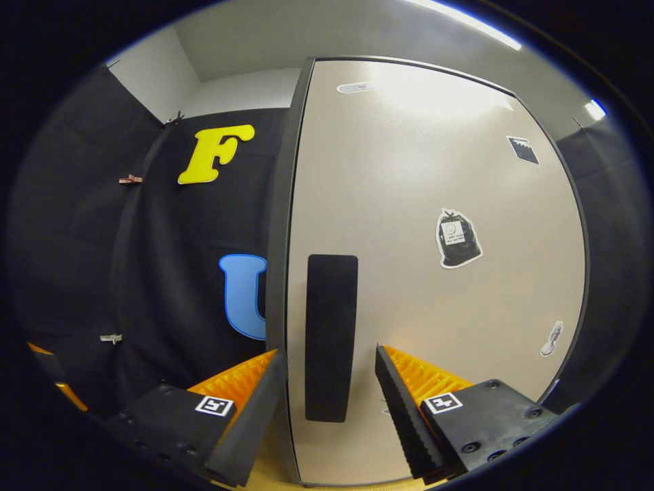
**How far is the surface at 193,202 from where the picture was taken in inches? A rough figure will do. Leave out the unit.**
25

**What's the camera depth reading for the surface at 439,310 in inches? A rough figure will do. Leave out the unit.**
6

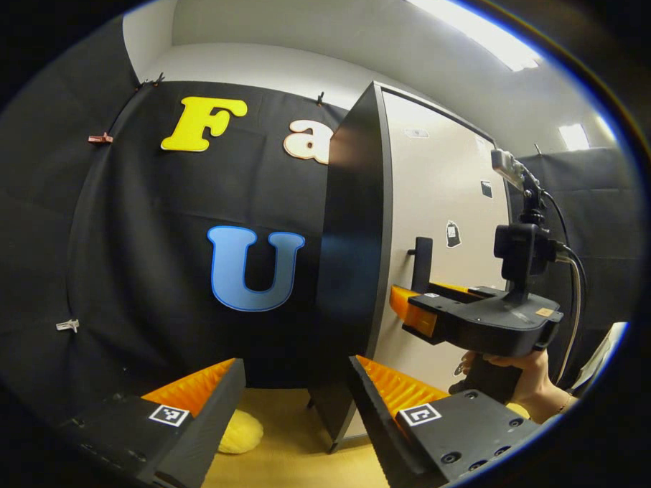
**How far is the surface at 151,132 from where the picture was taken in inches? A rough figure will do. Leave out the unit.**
22

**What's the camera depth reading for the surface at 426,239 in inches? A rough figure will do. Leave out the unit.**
12

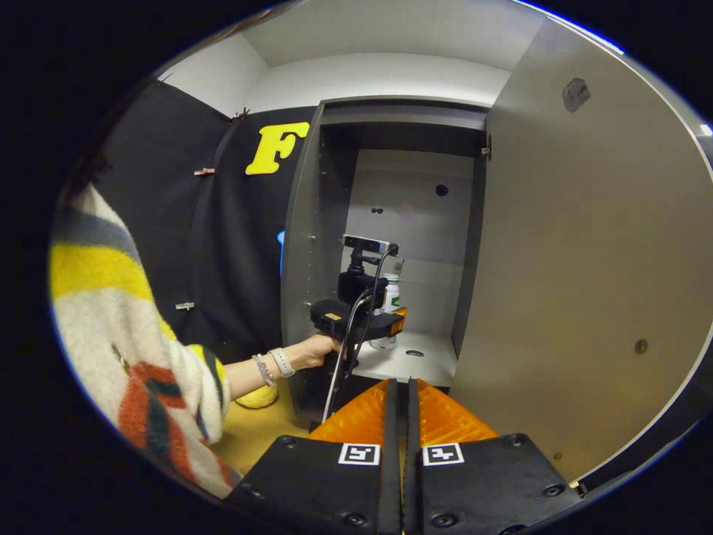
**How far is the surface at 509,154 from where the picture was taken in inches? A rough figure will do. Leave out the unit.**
8

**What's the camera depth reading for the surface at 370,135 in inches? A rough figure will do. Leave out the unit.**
20

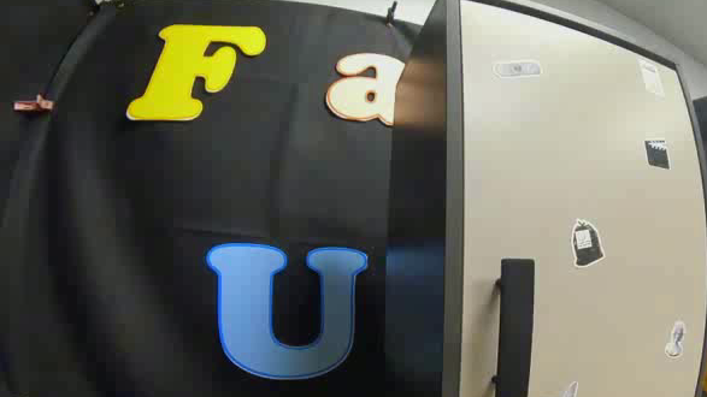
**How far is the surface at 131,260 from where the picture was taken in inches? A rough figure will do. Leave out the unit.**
27

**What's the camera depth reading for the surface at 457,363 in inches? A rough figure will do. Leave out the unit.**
11

